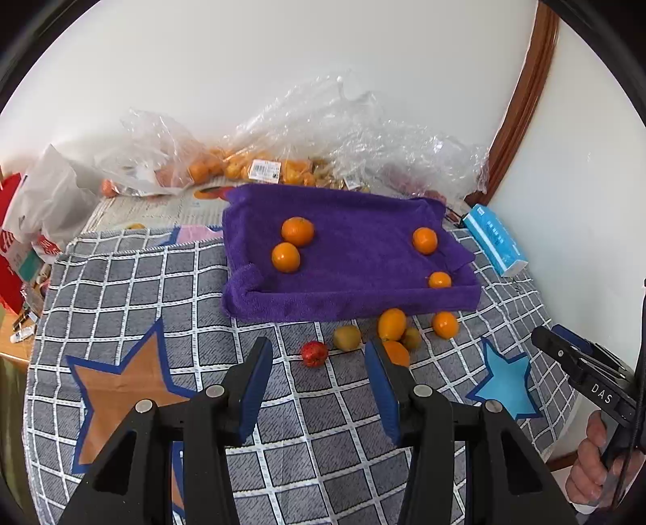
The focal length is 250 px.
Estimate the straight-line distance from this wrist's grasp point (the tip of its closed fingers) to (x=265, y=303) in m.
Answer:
0.099

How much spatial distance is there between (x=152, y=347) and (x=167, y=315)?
39 mm

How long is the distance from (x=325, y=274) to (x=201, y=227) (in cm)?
17.9

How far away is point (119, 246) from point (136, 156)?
4.71 inches

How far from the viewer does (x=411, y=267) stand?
1.127ft

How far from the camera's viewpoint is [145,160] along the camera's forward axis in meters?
0.230

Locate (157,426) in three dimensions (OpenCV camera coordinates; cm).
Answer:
(-5.1, 4.7, 5.7)

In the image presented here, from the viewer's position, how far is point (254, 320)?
0.240 metres

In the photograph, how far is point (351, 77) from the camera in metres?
0.362

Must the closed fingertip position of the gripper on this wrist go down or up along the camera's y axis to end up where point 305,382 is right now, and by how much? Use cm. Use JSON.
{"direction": "down", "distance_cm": 5.7}

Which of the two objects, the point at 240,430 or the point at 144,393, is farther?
the point at 144,393

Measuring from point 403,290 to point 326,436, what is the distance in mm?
171

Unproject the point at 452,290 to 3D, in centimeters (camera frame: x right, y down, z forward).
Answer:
(17.5, 1.2, 28.9)

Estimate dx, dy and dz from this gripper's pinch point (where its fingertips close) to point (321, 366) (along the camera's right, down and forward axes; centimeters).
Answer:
(0.4, 4.6, 9.5)

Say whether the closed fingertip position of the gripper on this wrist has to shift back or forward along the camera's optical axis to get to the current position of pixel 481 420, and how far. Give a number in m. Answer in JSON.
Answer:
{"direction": "back", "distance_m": 0.072}

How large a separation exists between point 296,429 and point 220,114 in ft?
1.653

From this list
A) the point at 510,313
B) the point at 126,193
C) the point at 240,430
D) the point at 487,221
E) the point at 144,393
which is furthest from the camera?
the point at 487,221

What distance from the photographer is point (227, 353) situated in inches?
8.21

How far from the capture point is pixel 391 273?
1.064 feet

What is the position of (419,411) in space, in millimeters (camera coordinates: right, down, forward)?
(33, 43, 68)

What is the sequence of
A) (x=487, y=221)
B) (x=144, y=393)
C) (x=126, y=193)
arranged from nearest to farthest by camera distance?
(x=144, y=393) < (x=126, y=193) < (x=487, y=221)

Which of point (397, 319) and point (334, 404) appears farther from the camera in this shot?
point (397, 319)

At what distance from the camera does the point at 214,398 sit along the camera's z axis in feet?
0.229

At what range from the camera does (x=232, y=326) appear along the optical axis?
0.233m

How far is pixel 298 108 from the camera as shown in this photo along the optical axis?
348 millimetres

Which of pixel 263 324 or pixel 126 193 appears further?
pixel 126 193
